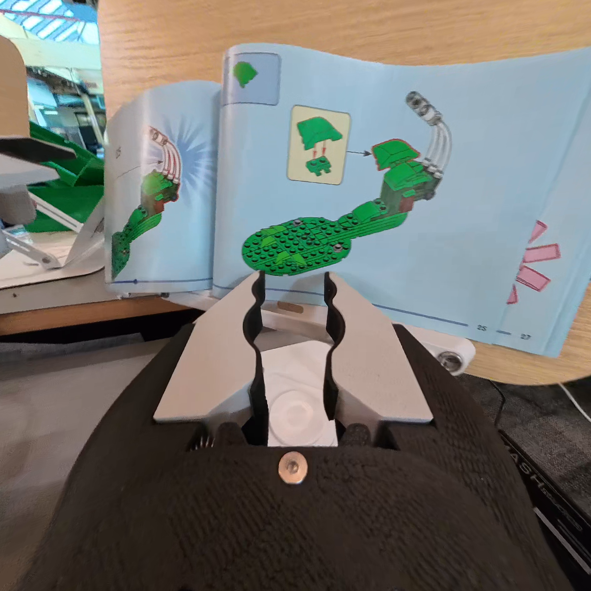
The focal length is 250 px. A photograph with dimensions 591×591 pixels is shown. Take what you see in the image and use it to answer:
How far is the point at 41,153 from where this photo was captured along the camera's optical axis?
0.173 metres

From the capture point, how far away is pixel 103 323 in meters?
0.376

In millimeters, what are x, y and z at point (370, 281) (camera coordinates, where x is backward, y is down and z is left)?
(-134, -8, -40)

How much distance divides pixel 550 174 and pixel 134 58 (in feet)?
0.861

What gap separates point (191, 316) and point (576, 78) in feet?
1.459

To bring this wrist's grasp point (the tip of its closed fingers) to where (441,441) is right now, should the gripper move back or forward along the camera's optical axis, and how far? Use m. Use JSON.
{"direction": "back", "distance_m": 0.095}

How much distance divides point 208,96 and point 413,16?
11.2cm

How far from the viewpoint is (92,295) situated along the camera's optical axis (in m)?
0.350

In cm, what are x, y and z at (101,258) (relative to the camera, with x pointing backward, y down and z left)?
(-45.2, -6.8, 35.4)

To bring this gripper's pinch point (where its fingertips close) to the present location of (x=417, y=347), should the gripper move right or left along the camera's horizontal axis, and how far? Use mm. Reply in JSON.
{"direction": "right", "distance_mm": 41}

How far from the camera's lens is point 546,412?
1010 mm

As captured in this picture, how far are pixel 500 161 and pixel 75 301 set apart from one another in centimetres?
45.4

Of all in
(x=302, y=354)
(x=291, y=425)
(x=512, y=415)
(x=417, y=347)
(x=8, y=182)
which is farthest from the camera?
(x=512, y=415)

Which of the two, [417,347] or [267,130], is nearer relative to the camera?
[417,347]

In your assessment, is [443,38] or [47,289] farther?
[47,289]

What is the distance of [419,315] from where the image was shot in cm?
13.1

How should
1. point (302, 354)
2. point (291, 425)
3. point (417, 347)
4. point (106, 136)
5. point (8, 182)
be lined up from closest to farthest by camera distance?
point (417, 347) → point (8, 182) → point (106, 136) → point (291, 425) → point (302, 354)

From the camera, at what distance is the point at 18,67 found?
43.3cm

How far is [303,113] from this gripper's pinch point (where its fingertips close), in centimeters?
8.3

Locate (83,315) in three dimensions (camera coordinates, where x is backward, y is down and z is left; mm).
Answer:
(-338, 27, 288)

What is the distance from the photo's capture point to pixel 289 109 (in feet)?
0.409

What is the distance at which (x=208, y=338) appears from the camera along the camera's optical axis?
0.088 m

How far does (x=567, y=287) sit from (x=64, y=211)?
806 mm

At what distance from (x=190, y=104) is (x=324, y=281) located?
0.135m

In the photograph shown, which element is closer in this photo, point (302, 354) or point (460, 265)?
point (460, 265)

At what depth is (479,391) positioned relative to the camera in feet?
3.523

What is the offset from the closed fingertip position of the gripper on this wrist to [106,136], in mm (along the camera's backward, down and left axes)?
(-27, -102, 137)
